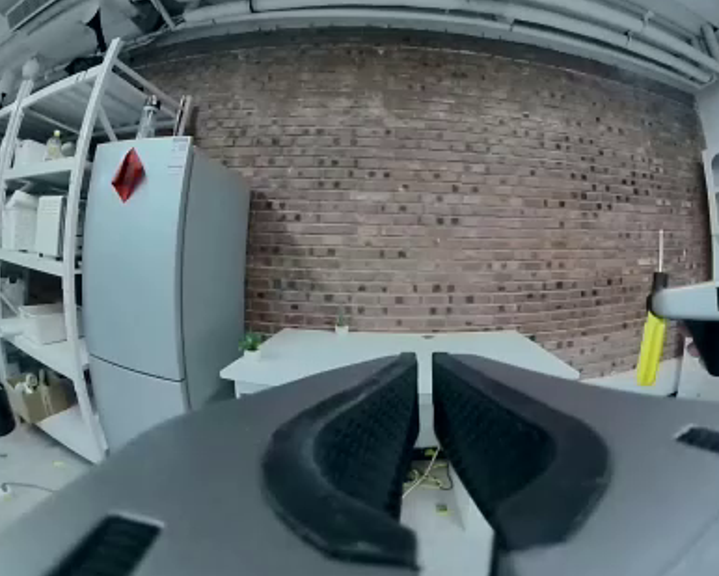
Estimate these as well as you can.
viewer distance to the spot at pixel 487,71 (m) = 1.2
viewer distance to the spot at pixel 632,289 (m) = 1.3
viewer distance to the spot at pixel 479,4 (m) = 0.9
